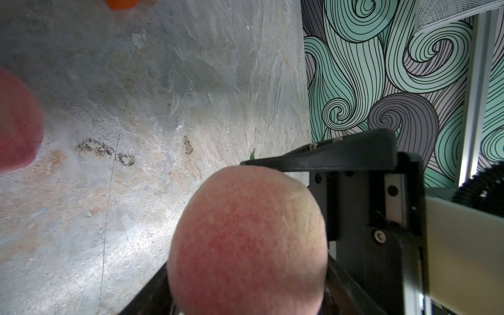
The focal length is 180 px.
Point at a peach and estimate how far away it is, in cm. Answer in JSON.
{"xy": [247, 247], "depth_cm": 6.6}
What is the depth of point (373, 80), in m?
0.576
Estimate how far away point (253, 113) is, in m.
0.408
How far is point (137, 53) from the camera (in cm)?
22.7
